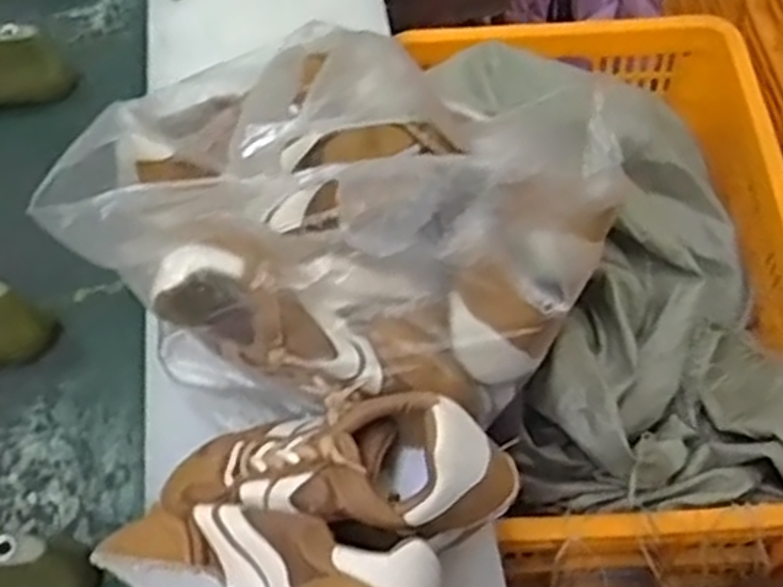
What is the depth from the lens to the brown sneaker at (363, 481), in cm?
55.7
